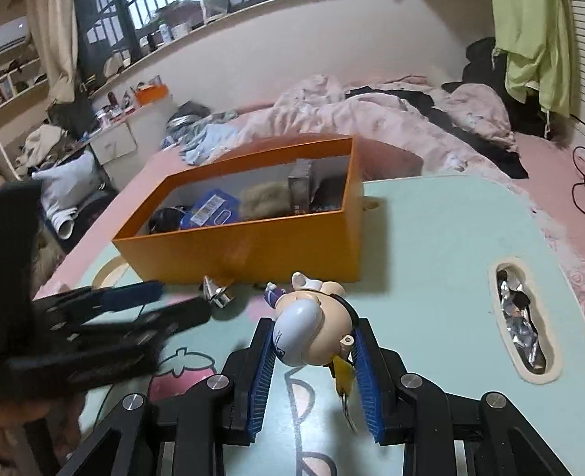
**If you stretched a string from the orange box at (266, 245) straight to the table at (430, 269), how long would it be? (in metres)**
0.122 metres

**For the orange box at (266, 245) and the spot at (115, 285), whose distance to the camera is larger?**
The spot at (115, 285)

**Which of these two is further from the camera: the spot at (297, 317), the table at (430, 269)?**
The table at (430, 269)

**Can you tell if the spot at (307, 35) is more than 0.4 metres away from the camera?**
Yep

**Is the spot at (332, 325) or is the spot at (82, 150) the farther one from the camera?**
The spot at (82, 150)

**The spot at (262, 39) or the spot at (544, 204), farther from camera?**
The spot at (262, 39)

